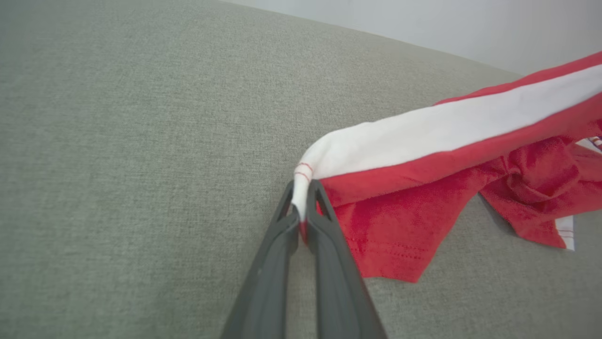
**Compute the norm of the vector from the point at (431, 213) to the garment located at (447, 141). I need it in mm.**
44mm

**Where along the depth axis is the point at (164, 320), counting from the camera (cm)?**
9.2cm

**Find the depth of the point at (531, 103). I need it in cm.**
12.6cm

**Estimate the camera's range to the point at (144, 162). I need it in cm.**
12.4cm

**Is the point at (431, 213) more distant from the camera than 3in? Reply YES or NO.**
YES

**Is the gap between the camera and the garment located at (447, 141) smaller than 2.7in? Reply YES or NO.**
NO

